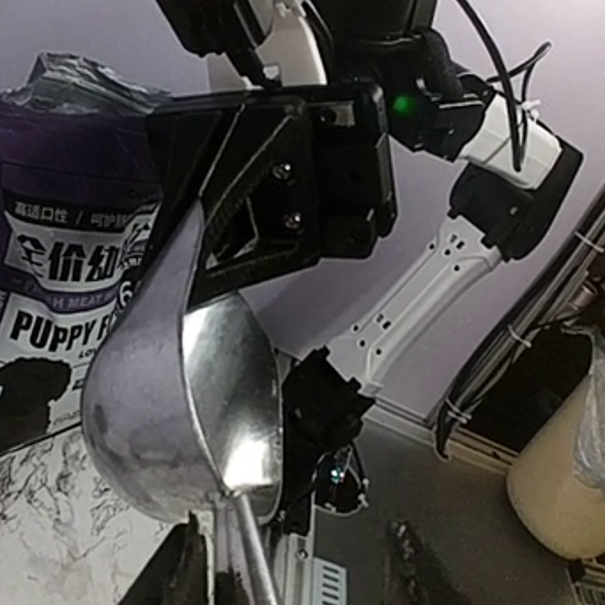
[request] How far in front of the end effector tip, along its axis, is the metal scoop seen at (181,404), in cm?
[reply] 5.2 centimetres
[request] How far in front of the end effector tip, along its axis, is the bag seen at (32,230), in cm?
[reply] 27.3 centimetres
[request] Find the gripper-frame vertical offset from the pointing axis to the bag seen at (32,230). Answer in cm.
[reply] down: 6.1 centimetres
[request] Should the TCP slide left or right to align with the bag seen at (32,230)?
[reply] left
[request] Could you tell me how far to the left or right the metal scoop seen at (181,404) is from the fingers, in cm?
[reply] left: 2.8 centimetres
